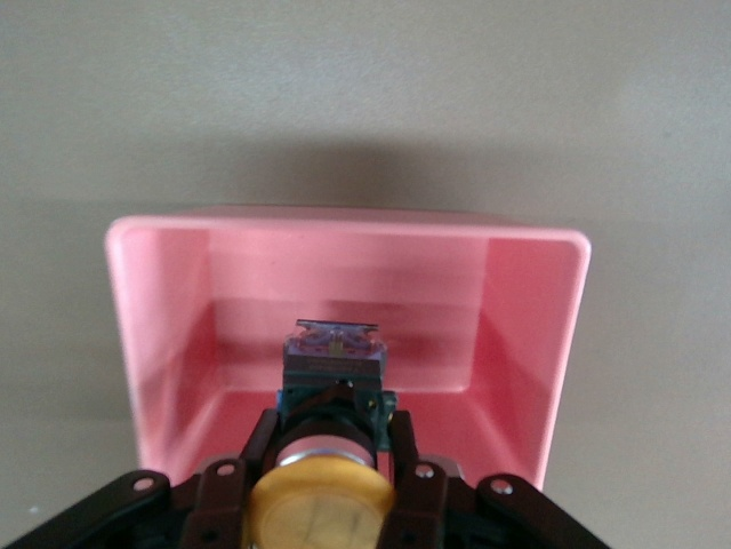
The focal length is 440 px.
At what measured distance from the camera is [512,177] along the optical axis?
20.3cm

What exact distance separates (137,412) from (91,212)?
0.10m

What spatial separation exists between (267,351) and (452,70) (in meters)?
0.15

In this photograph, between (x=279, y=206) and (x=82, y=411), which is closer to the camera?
(x=279, y=206)

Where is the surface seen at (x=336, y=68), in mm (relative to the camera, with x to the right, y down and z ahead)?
(-13, -87, 184)

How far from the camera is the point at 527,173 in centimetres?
20.2

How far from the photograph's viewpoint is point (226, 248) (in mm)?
200

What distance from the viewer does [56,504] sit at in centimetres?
23.8

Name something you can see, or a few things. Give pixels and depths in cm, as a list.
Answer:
- pink-red box (343, 287): 21.2 cm
- yellow button (324, 502): 10.2 cm

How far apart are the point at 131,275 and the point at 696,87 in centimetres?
24.2

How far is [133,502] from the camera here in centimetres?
10.2

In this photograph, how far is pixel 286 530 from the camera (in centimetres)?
10.3

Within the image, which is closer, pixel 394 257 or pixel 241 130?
pixel 241 130

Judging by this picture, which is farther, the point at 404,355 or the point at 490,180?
the point at 404,355

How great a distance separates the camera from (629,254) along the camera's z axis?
21.8 centimetres

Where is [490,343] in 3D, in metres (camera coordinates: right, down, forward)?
(0.059, 0.033, 0.213)

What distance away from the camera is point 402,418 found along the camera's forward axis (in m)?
0.15

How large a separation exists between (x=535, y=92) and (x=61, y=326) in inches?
9.59
